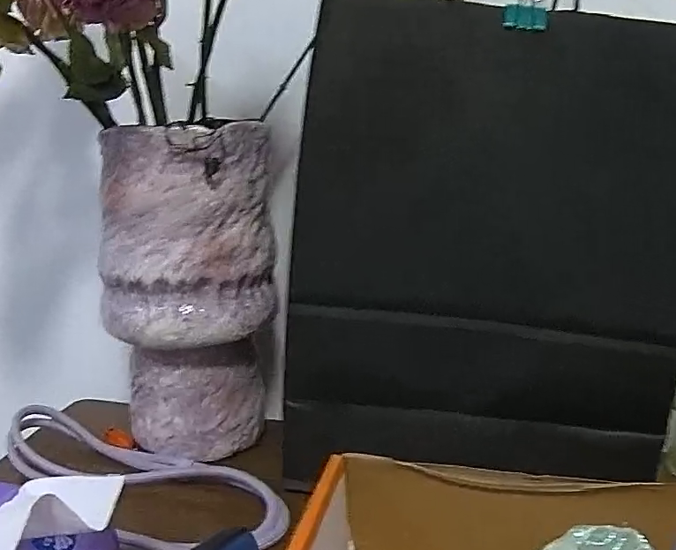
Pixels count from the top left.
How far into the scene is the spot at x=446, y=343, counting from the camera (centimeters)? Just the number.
40

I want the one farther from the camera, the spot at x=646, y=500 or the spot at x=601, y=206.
spot at x=601, y=206

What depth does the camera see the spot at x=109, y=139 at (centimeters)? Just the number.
41

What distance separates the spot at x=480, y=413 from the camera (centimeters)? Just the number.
40

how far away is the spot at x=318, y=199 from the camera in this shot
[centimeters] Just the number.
40

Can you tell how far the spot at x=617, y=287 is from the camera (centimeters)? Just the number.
37

